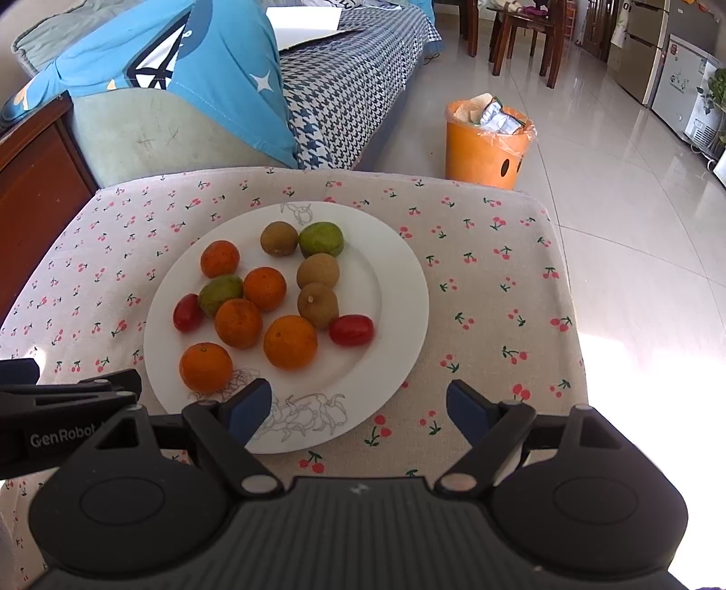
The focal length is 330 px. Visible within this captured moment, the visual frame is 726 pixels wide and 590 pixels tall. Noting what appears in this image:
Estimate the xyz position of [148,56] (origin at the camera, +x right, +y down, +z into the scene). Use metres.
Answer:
(-0.211, -0.249, 0.220)

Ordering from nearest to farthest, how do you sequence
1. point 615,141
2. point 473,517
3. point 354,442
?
point 473,517, point 354,442, point 615,141

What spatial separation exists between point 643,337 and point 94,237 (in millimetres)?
994

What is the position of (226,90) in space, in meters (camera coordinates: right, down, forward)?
(-0.126, -0.205, 0.259)

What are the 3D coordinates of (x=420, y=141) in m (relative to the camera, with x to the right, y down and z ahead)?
(0.200, -0.527, 0.989)

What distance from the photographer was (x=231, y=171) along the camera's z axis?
0.334 m

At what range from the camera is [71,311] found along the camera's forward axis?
0.247 meters

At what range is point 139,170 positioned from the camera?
353 mm

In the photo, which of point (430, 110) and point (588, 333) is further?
point (430, 110)

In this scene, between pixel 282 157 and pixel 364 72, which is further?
pixel 364 72

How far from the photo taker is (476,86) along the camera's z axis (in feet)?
4.406

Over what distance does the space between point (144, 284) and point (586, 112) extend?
1.990 m

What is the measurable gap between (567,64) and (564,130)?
1.851 m

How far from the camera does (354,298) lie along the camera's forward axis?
0.761ft

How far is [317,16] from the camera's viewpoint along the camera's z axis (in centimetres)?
71.7

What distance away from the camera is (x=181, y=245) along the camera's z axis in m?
0.287

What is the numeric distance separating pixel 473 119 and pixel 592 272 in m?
0.443

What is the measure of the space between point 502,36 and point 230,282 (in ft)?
6.793

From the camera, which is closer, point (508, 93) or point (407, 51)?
point (407, 51)

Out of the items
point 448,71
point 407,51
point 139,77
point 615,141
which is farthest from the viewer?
point 448,71

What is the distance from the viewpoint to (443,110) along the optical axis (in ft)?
3.753

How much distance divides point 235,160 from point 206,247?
0.463ft

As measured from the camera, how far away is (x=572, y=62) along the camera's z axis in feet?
6.726
